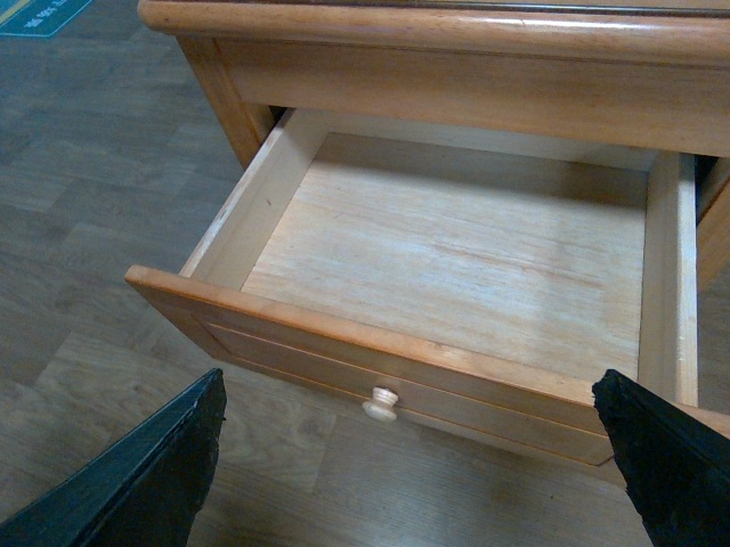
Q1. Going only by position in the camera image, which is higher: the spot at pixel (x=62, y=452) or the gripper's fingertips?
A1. The gripper's fingertips are higher in the camera image.

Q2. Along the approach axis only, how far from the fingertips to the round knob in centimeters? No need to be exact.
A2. It's 15 cm.

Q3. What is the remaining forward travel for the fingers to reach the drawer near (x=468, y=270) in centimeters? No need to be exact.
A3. Estimated 27 cm.

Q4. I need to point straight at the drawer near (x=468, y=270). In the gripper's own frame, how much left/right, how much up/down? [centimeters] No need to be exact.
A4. Move 8 cm right and 12 cm down.

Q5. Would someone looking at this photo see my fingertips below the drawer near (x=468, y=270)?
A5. Yes.

